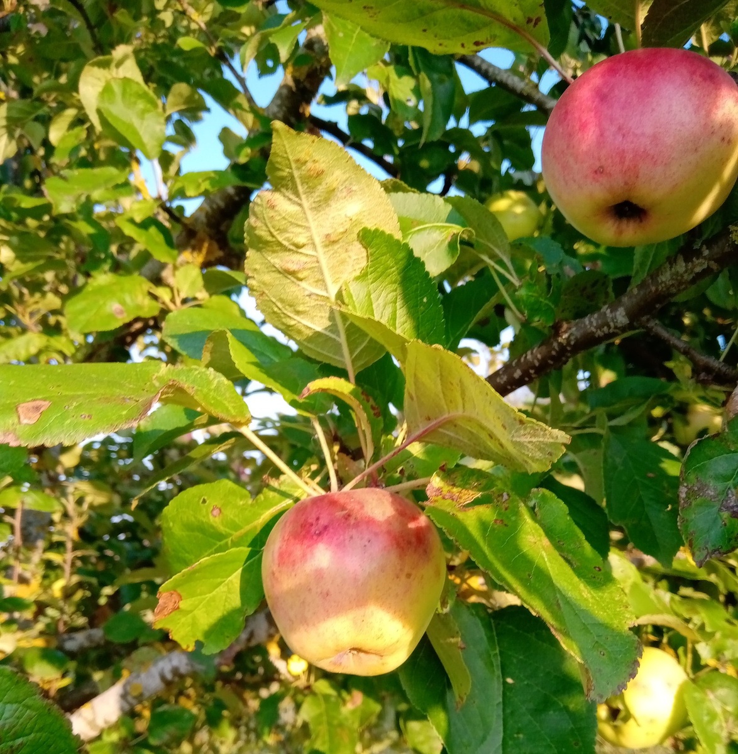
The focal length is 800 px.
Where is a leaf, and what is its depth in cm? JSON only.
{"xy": [313, 244], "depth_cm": 32.0}
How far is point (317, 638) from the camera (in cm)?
28.2
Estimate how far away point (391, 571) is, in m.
0.279
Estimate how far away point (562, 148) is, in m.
0.306
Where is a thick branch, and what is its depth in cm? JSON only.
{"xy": [158, 681], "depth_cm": 53.6}
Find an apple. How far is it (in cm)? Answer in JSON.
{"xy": [354, 580], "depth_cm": 27.7}
